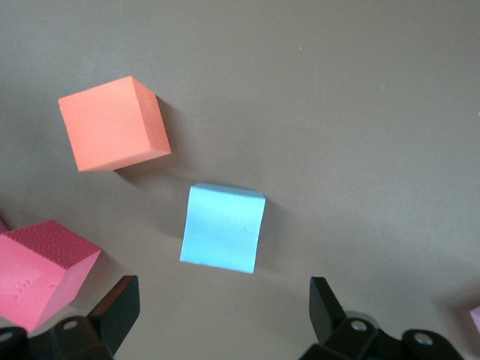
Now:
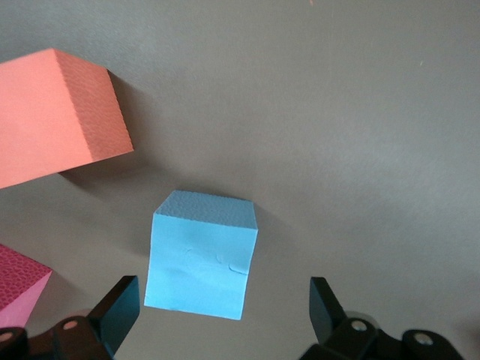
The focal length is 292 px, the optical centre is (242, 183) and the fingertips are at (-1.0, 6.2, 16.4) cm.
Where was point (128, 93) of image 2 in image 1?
[169, 111]
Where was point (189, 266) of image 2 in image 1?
[215, 228]
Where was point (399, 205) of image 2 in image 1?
[377, 194]
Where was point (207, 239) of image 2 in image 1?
[228, 207]
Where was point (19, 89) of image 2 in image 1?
[107, 102]
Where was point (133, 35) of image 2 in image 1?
[175, 72]
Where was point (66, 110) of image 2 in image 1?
[135, 115]
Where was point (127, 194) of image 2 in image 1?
[164, 187]
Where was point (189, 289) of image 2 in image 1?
[214, 246]
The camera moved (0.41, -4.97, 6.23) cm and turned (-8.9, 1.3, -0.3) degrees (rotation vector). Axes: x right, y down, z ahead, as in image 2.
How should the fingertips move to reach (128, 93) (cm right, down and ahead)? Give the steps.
Same point in image 1: (169, 111)
Lens distortion: small
With the camera's turn undone = (169, 111) rotated by (8.9, -1.3, 0.3) degrees = (158, 59)
Disparity in y = 59 - 93 = -34 px
Pixels from centre = 59 - 183 = -124 px
Depth = (focal length × move down - pixels from centre × move ahead) / disparity = (292 × (-4.97) - (-124) × 6.23) / (-34) = (-1451.24 - (-772.52)) / (-34) = -678.72 / (-34) = 20.0 cm
Right of the camera = (x - centre x) × depth / focal length = (128 - 242) × 20.0 / 292 = -7.8 cm
Down from the camera = (y - centre y) × depth / focal length = (93 - 183) × 20.0 / 292 = -6.2 cm
From the fingertips = (right, down, depth) - fingertips = (-7.8, -6.2, 20.0) - (-1.0, 6.2, 16.4) = (-6.8, -12.4, 3.6) cm
Between the fingers? no
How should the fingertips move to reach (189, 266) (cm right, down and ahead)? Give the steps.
Same point in image 1: (215, 228)
Lens distortion: small
With the camera's turn undone = (215, 228) rotated by (8.9, -1.3, 0.3) degrees = (209, 182)
Disparity in y = 182 - 266 = -84 px
Pixels from centre = 182 - 183 = -1 px
Depth = (focal length × move down - pixels from centre × move ahead) / disparity = (292 × (-4.97) - (-1) × 6.23) / (-84) = (-1451.24 - (-6.23)) / (-84) = -1445.01 / (-84) = 17.2 cm
Right of the camera = (x - centre x) × depth / focal length = (189 - 242) × 17.2 / 292 = -3.1 cm
Down from the camera = (y - centre y) × depth / focal length = (266 - 183) × 17.2 / 292 = 4.9 cm
From the fingertips = (right, down, depth) - fingertips = (-3.1, 4.9, 17.2) - (-1.0, 6.2, 16.4) = (-2.1, -1.3, 0.8) cm
Between the fingers? maybe
